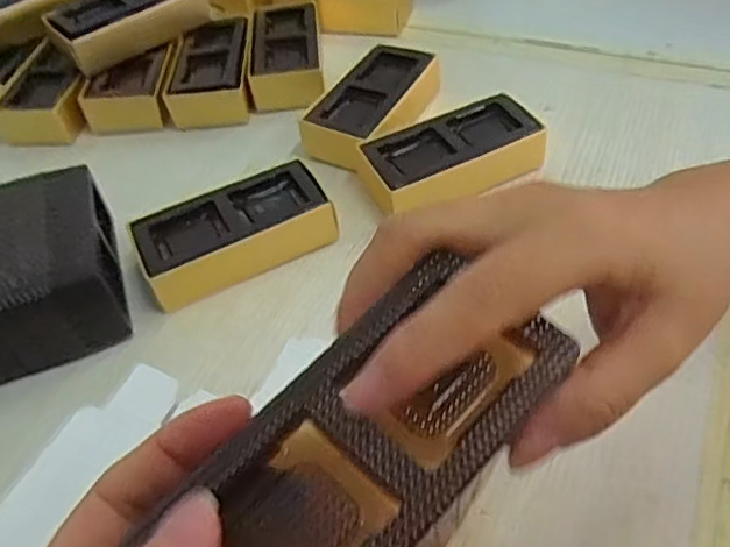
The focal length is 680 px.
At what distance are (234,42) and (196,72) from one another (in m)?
0.042

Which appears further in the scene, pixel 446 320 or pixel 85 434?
pixel 85 434

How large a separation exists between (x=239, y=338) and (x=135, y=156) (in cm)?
20.6

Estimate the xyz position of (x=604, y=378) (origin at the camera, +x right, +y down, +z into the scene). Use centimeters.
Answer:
(6.3, 2.8, 17.4)

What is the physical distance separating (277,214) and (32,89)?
10.61 inches

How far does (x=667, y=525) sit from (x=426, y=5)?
0.497 meters

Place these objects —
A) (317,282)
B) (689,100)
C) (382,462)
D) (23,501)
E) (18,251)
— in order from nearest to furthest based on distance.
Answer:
(382,462) → (23,501) → (18,251) → (317,282) → (689,100)

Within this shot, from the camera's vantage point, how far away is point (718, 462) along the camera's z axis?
0.987 feet

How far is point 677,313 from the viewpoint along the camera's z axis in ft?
0.583

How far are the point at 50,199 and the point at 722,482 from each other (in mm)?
375

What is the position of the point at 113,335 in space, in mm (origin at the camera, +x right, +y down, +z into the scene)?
(-139, 34, 383)

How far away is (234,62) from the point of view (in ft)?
1.731

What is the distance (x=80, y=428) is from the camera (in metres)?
0.320

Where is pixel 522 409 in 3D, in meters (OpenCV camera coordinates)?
(0.037, 0.032, 0.159)

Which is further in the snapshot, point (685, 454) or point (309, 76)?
point (309, 76)

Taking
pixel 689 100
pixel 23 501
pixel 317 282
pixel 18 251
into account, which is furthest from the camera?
pixel 689 100

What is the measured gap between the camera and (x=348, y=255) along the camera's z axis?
416mm

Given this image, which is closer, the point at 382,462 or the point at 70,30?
the point at 382,462

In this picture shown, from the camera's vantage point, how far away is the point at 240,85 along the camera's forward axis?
505 millimetres

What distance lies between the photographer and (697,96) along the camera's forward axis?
495 millimetres

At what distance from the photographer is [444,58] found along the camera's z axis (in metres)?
0.575

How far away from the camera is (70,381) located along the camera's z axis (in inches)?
14.59

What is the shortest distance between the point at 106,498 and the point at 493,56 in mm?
492
